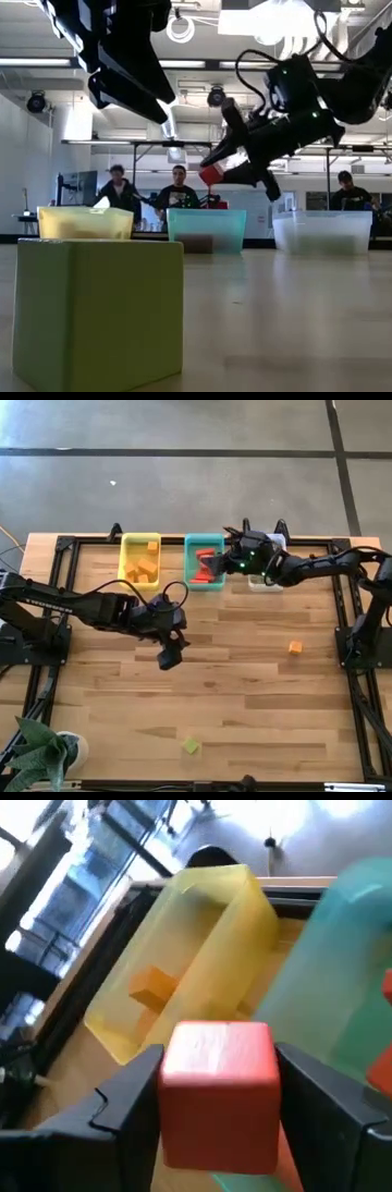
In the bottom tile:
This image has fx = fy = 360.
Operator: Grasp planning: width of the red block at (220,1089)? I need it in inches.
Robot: 1.1 inches
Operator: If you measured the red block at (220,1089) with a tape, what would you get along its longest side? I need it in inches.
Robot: 1.6 inches
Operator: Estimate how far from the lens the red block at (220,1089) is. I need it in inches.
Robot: 3.3 inches
